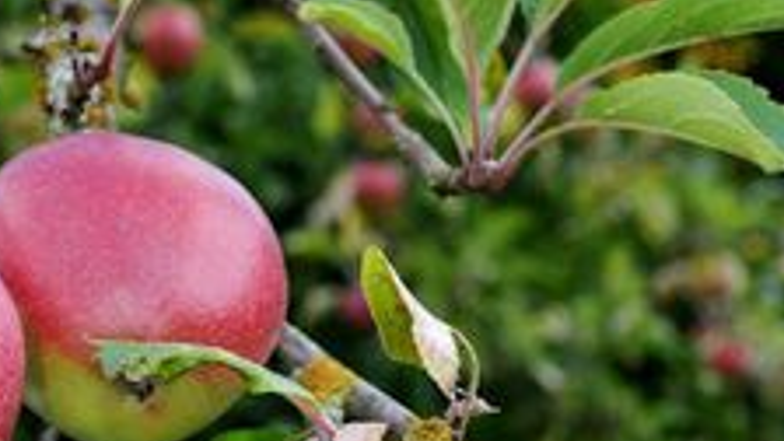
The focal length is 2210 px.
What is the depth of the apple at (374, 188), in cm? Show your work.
Edges: (351, 187), (406, 187)
Physical size ~ 8.6 cm
Size in the image = 406 - 351 = 55 px
Distance = focal length * physical size / size in the image = 2210 * 8.6 / 55 = 345.6 cm
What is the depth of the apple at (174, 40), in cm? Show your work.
Edges: (170, 3), (169, 76)
Physical size ~ 9.3 cm
Size in the image = sqrt((170 - 169)**2 + (76 - 3)**2) = 73 px
Distance = focal length * physical size / size in the image = 2210 * 9.3 / 73 = 281.5 cm
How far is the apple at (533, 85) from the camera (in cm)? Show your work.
Edges: (548, 57), (525, 110)
Physical size ~ 7.1 cm
Size in the image = sqrt((548 - 525)**2 + (110 - 57)**2) = 58 px
Distance = focal length * physical size / size in the image = 2210 * 7.1 / 58 = 270.5 cm
